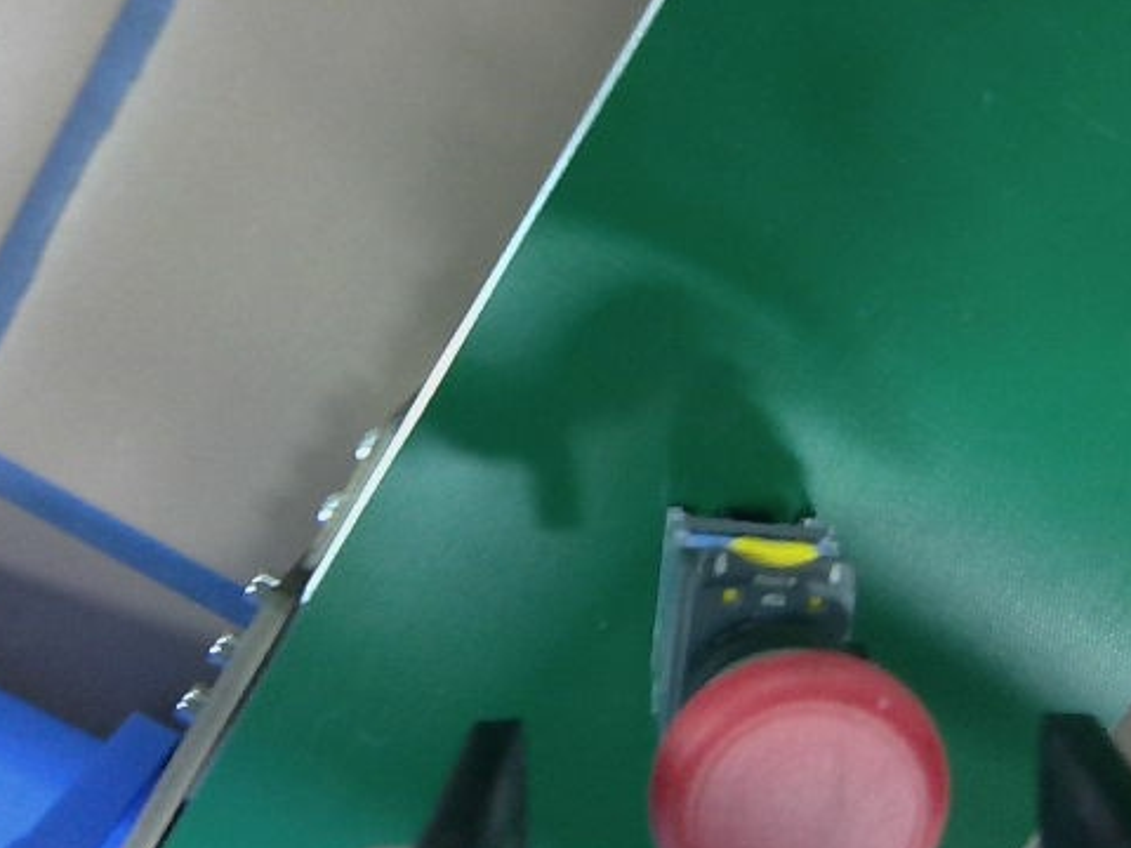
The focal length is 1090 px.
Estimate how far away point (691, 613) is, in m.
0.180
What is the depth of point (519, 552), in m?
0.201
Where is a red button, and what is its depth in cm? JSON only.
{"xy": [797, 792], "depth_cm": 14.5}
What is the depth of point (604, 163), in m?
0.188
